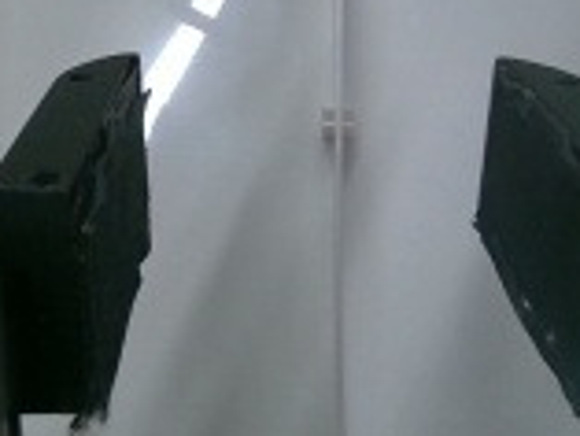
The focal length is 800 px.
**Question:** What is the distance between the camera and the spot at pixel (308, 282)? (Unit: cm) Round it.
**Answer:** Close to 15 centimeters.

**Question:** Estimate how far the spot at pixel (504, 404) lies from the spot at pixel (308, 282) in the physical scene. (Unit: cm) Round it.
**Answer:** 4 centimeters or so.

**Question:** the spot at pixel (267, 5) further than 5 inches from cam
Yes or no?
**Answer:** yes

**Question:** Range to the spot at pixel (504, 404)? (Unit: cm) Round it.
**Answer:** Maybe 15 centimeters.

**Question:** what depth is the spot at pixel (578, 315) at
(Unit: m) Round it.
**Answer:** 0.09 meters or so.

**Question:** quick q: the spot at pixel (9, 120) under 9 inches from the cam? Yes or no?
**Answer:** yes

